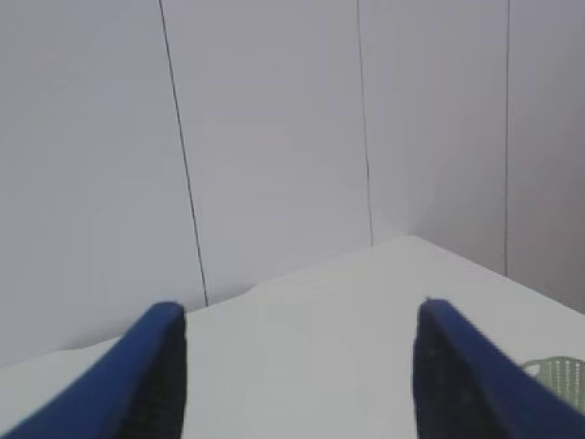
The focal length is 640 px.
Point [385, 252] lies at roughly 1.41 m from the camera.
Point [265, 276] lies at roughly 1.34 m from the camera.
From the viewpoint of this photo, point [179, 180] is 1.19 m away.
